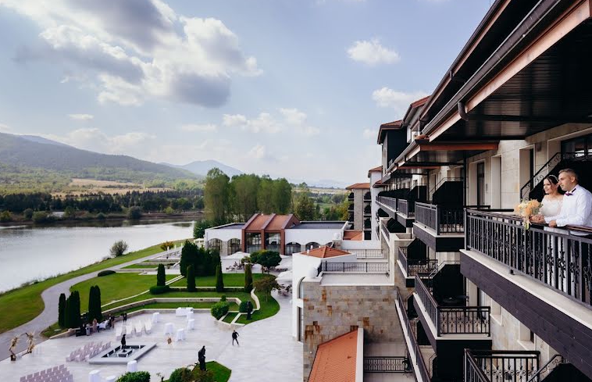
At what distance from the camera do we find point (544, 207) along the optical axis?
4467mm

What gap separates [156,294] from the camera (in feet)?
98.6

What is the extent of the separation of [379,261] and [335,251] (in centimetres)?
335

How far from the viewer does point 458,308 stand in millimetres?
8103

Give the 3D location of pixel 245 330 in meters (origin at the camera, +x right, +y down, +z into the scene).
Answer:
(-2.94, 8.07, 22.48)

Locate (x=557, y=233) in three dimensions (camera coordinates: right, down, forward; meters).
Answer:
(2.46, 0.40, 3.73)

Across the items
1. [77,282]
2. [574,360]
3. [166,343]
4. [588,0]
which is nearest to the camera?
[588,0]

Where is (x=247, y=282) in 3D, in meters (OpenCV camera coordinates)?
(-3.89, 7.23, 30.58)

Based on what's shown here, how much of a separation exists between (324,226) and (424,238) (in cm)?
3967

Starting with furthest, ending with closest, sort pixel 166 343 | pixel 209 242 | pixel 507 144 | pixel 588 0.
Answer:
pixel 209 242 → pixel 166 343 → pixel 507 144 → pixel 588 0

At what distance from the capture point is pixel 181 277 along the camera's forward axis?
36.3 meters

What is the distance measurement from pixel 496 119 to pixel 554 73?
6.45 feet

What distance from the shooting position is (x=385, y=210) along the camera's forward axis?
21761mm

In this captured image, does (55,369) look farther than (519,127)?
Yes

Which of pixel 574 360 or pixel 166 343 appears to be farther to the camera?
pixel 166 343

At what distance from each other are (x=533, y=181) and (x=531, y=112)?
91.5 inches

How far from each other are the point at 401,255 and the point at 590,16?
1310cm

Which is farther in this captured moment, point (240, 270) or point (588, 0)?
point (240, 270)

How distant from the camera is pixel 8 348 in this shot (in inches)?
809

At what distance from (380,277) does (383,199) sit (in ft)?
21.9

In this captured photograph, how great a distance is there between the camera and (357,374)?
38.0 ft

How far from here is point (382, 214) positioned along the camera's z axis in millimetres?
28618

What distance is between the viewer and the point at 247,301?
2749 cm
